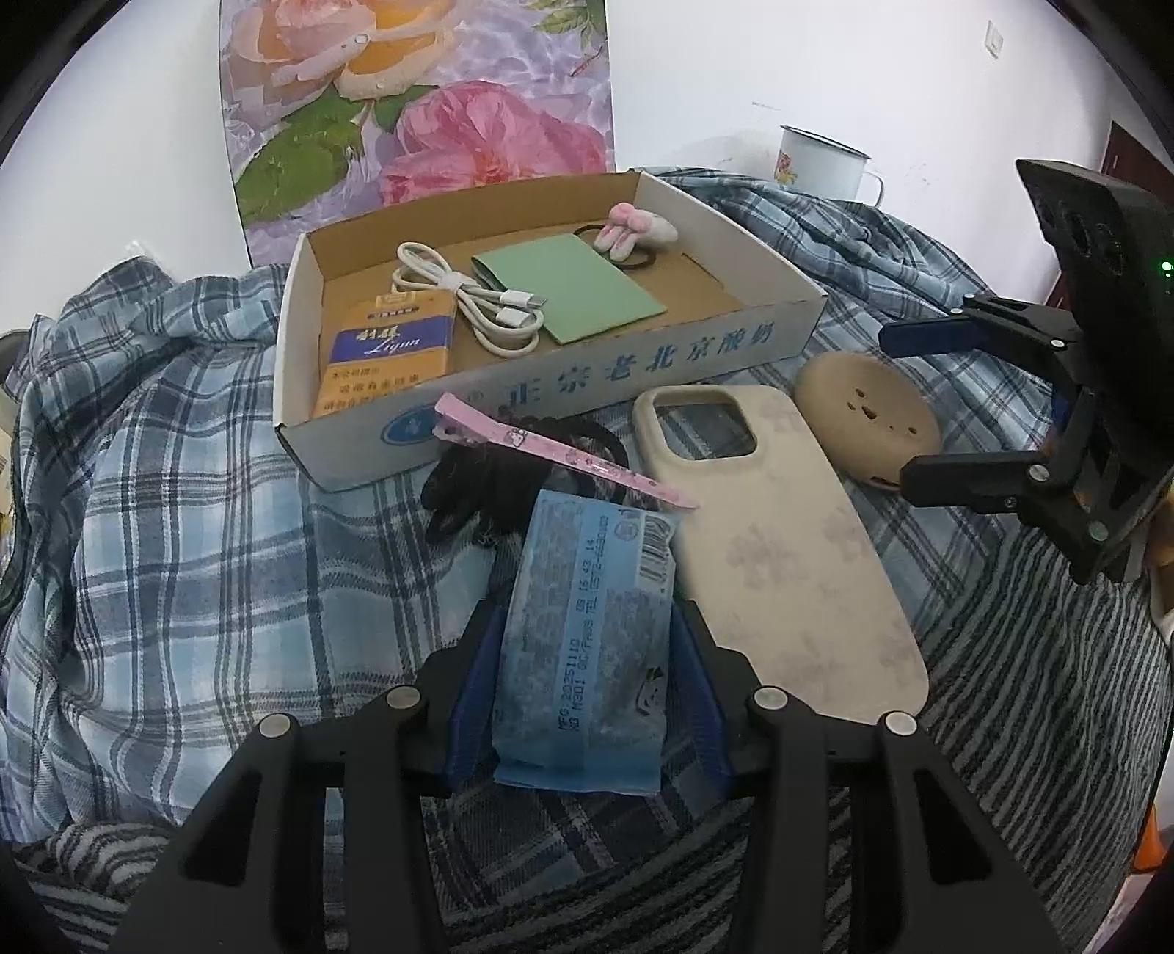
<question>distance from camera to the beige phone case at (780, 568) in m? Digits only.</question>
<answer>0.129</answer>
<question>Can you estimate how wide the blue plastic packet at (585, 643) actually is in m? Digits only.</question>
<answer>0.041</answer>
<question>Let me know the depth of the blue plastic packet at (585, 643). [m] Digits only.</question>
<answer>0.100</answer>
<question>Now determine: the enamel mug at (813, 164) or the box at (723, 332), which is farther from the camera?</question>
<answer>enamel mug</answer>
